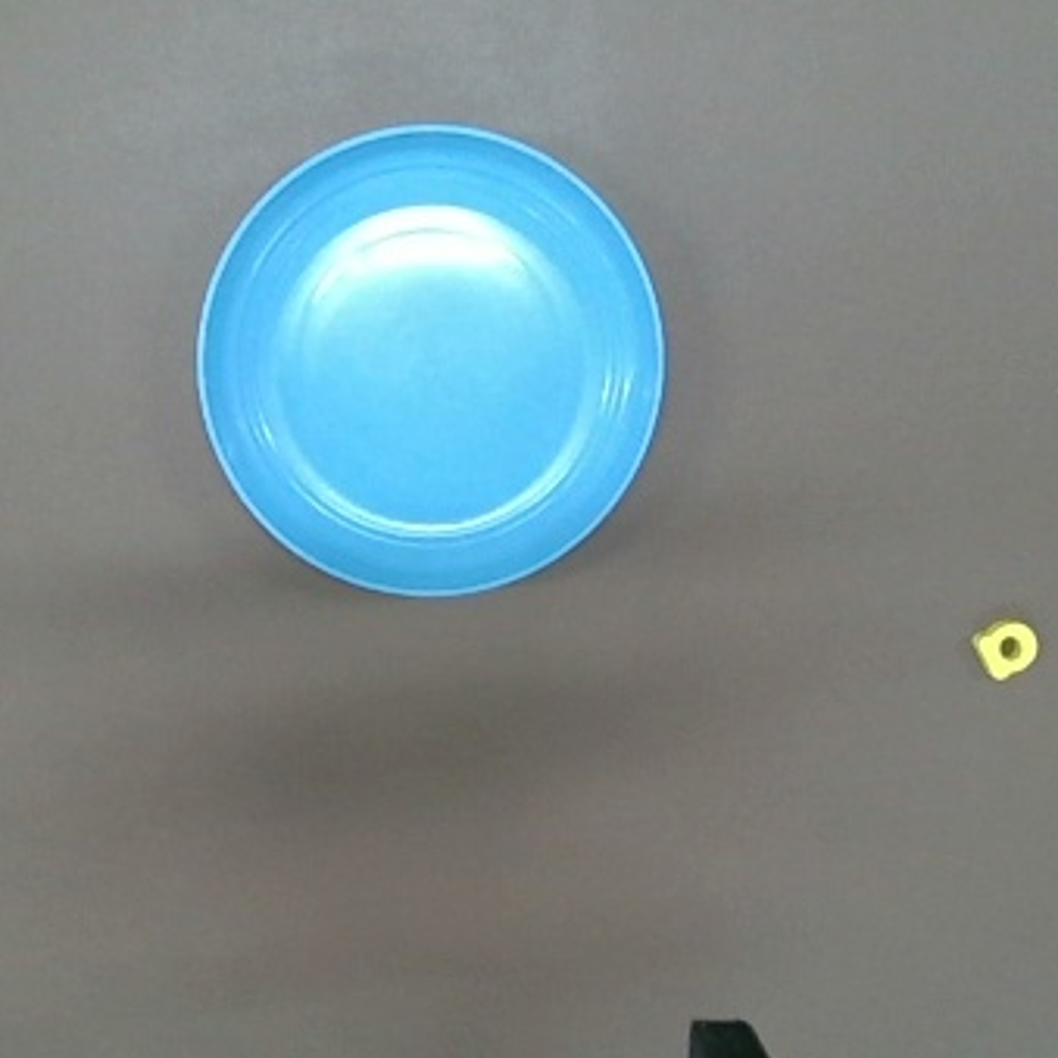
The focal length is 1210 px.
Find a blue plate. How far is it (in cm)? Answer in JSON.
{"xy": [435, 360], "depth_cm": 53.1}
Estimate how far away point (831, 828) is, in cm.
58.9
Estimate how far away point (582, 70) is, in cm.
50.6
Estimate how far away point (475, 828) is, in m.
0.589
